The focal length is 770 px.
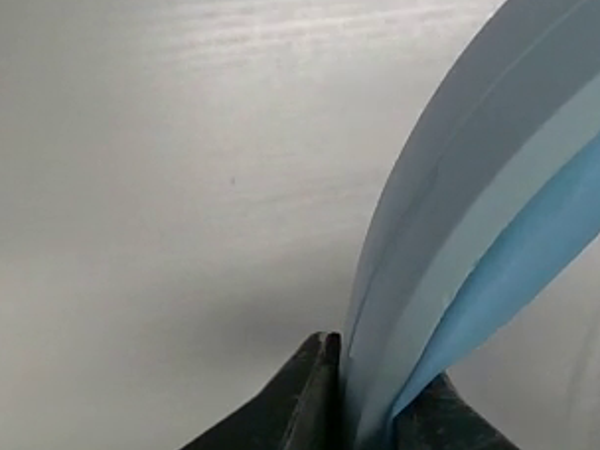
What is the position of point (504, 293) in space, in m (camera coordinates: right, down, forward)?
(0.029, 0.010, 0.105)

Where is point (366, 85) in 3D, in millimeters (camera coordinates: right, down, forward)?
(26, -54, 302)

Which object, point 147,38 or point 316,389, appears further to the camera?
point 147,38

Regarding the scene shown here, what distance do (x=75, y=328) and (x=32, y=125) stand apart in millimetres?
72

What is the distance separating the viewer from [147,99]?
28.7 centimetres

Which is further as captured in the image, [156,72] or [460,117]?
[156,72]

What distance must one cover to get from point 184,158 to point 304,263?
2.31 inches

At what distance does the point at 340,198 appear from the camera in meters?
0.300

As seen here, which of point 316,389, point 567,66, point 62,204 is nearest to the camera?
point 567,66

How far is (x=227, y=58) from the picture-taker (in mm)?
293

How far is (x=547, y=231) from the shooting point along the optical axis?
10.4cm

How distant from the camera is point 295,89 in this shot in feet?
0.975

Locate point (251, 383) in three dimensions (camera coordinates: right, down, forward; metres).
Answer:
(-0.018, 0.060, 0.294)

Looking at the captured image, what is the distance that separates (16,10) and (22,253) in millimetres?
83

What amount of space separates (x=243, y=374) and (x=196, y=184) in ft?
0.238

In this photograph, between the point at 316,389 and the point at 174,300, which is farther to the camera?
the point at 174,300

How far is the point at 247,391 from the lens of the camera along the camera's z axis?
29.4 cm

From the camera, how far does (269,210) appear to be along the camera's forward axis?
0.969 feet

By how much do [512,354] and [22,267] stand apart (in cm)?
19.1

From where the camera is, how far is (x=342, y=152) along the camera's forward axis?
301 mm

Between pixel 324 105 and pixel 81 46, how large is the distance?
8.8 cm

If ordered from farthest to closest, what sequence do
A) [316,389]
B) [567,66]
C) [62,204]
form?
[62,204] → [316,389] → [567,66]

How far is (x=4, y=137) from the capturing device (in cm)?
27.8
